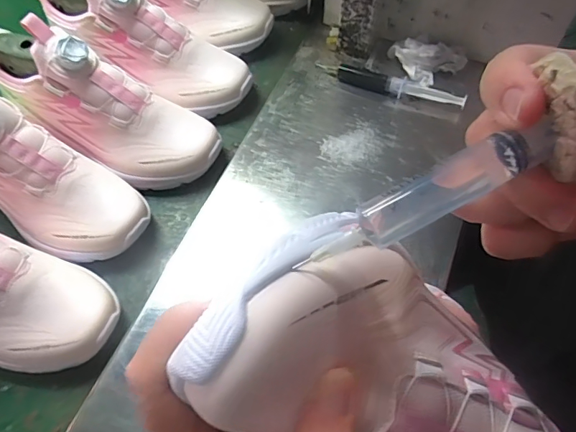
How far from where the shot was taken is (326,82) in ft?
1.724

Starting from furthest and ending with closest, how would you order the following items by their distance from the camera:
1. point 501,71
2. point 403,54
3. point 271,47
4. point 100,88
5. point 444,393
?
point 271,47 → point 403,54 → point 100,88 → point 444,393 → point 501,71

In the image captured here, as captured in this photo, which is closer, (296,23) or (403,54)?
(403,54)

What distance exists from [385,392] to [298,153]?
0.324m

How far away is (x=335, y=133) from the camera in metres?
0.485

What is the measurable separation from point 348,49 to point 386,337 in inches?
17.17

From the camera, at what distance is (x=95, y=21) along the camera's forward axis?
1.583 feet

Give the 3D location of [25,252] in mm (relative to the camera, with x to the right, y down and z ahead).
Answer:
(-220, 31, 380)

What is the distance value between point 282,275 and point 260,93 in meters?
0.439

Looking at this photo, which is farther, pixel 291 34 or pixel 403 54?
pixel 291 34

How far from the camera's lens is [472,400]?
200mm

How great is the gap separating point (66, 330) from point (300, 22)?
1.555ft

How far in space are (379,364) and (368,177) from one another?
0.970 feet

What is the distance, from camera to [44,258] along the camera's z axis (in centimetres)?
38.8

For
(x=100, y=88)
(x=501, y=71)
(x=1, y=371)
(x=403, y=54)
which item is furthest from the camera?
(x=403, y=54)

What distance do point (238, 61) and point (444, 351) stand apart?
0.420 meters

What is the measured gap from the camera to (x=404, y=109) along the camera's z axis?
0.510m

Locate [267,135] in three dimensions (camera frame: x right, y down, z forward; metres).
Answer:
(-0.022, -0.086, 0.486)

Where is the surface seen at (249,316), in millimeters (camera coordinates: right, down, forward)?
(-12, 32, 143)

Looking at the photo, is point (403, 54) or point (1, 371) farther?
point (403, 54)

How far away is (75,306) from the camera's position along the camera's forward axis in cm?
37.8

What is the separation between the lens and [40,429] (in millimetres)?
368

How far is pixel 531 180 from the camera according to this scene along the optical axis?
0.158 meters
